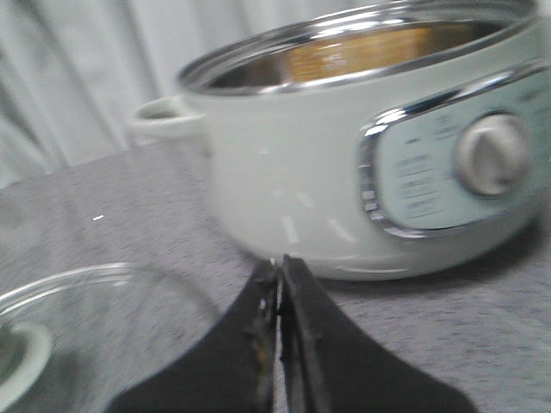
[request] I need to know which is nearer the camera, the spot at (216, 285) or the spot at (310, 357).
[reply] the spot at (310, 357)
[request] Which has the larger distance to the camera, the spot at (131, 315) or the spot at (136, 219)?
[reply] the spot at (136, 219)
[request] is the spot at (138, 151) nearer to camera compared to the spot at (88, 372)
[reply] no
